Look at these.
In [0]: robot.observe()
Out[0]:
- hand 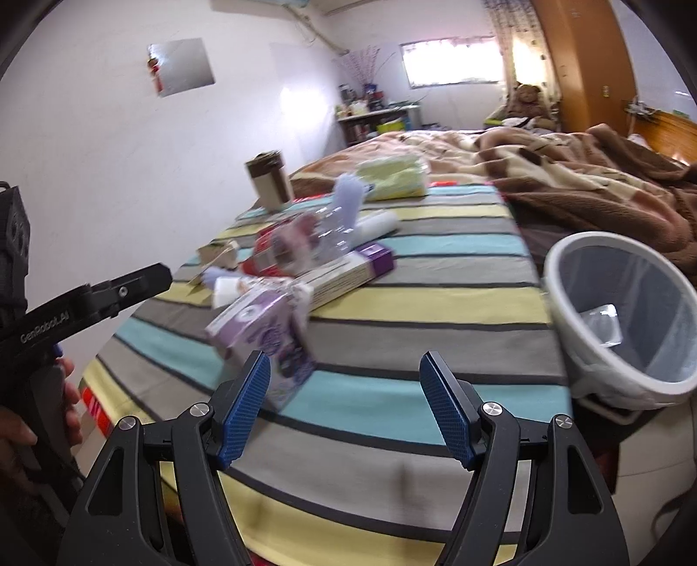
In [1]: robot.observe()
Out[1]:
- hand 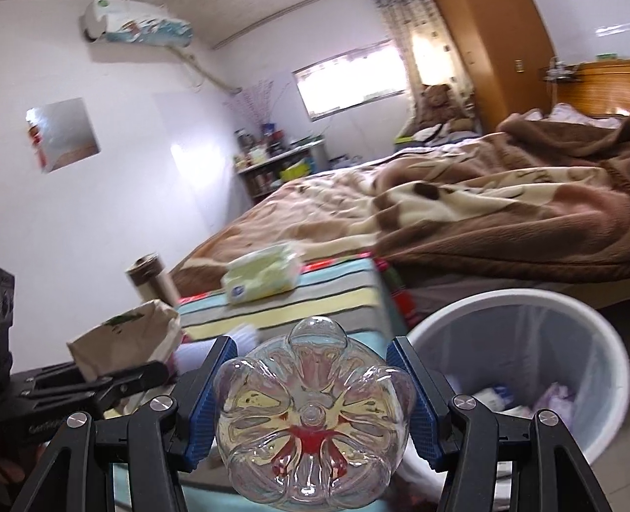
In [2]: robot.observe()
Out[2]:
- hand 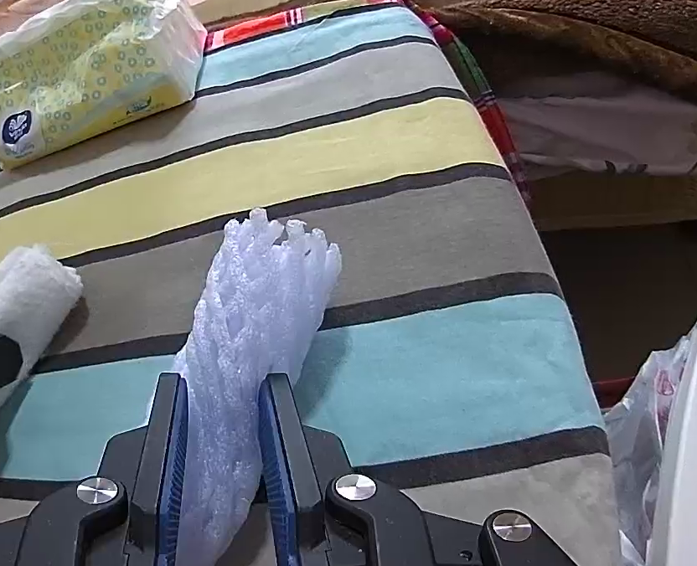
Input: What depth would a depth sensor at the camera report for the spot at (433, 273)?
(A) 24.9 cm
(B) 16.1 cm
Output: B
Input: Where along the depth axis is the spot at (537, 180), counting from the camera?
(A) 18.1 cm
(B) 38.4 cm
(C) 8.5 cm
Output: B
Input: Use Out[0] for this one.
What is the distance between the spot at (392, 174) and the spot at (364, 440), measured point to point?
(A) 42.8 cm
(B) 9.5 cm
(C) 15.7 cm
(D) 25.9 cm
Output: A
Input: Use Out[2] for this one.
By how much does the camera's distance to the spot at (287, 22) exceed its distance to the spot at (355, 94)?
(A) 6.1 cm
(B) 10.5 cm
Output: A
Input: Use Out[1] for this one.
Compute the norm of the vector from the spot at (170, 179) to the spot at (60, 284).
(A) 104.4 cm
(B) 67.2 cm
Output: A
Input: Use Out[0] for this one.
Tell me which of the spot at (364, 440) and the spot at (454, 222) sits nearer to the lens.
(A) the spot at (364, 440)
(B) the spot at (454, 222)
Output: A
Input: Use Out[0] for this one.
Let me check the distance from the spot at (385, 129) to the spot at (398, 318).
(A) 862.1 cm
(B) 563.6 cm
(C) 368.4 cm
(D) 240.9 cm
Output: D
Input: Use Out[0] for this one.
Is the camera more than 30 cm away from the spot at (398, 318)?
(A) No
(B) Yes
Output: A
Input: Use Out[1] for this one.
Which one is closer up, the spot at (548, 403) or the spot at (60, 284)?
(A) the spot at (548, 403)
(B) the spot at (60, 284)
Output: A
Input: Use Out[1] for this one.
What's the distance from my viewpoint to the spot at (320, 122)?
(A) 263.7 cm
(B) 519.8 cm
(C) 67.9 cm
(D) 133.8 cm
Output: A
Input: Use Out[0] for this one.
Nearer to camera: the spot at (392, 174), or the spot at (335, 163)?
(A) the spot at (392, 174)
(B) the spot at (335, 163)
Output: A
